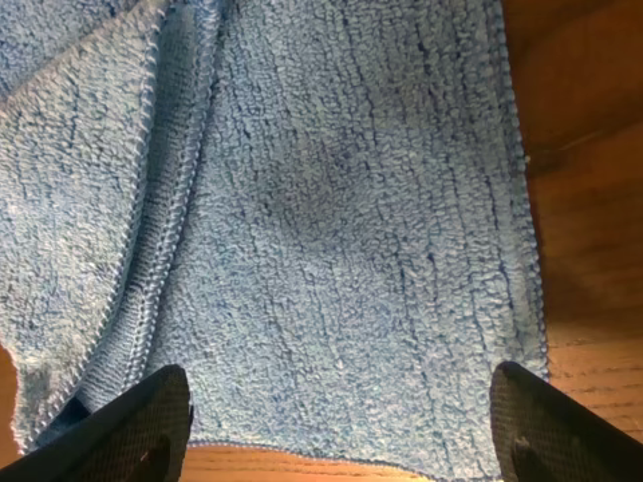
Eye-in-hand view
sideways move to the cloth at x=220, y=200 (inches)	left 1.3
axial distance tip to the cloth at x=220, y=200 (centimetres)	4.7
